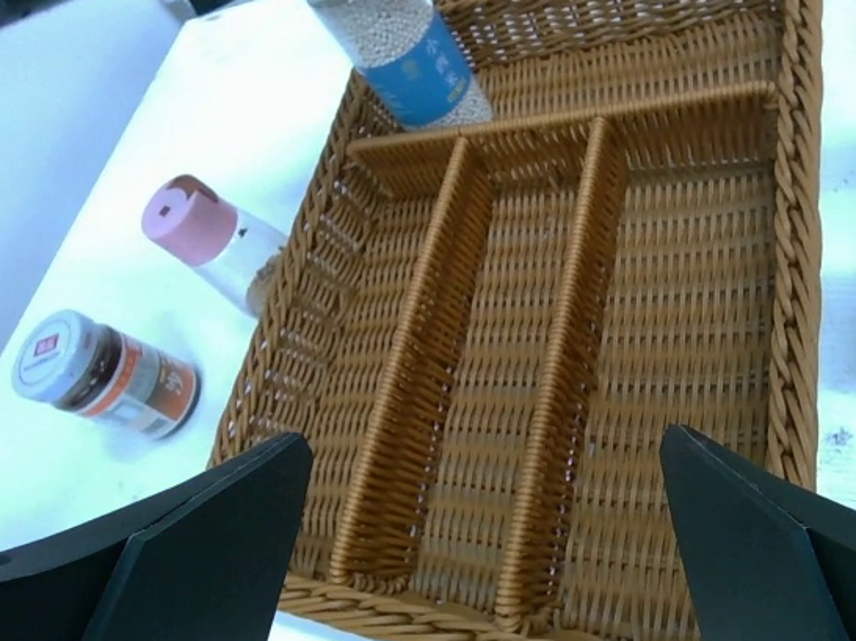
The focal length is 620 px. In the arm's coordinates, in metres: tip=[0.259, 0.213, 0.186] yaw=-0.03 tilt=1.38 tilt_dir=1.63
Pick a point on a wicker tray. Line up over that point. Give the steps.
Wicker tray: pixel (527, 290)
Where the gripper would land: (639, 556)
Gap right in the image ≈ -0.048 m
Gap up in the image ≈ 0.154 m
Image right, in the arm's axes = (cos(yaw), sin(yaw)) = (cos(-0.03), sin(-0.03)) = (1.000, -0.030)
Image up, in the arm's axes = (-sin(yaw), cos(yaw)) = (0.030, 1.000)
Move = gap right * image right + gap up * image up = -0.048 * (1.000, -0.030) + 0.154 * (0.030, 1.000) = (-0.043, 0.155) m
Target = tip + move = (0.259, 0.213) + (-0.043, 0.155) = (0.216, 0.368) m
Length of the move = sqrt((-0.043)^2 + 0.155^2) = 0.161 m
Lined up before the move (within 0.02 m)? 0.161 >= 0.02, so no
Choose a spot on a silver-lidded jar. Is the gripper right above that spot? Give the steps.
Silver-lidded jar: pixel (384, 24)
Where the gripper would land: (639, 556)
Gap right in the image ≈ -0.080 m
Gap up in the image ≈ 0.267 m
Image right, in the arm's axes = (cos(yaw), sin(yaw)) = (cos(-0.03), sin(-0.03)) = (1.000, -0.030)
Image up, in the arm's axes = (-sin(yaw), cos(yaw)) = (0.030, 1.000)
Move = gap right * image right + gap up * image up = -0.080 * (1.000, -0.030) + 0.267 * (0.030, 1.000) = (-0.072, 0.269) m
Target = tip + move = (0.259, 0.213) + (-0.072, 0.269) = (0.187, 0.482) m
Length of the move = sqrt((-0.072)^2 + 0.269^2) = 0.278 m
Lined up (within 0.02 m)? 0.278 >= 0.02, so no
